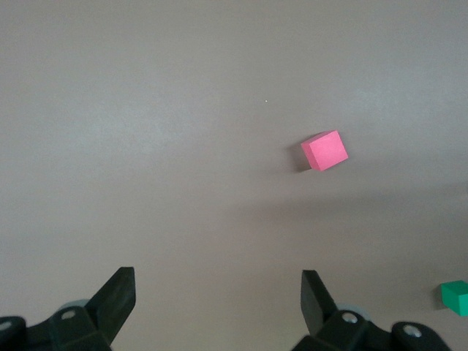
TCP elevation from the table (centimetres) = 44.1
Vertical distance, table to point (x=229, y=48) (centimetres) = 0.0
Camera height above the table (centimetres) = 59.6
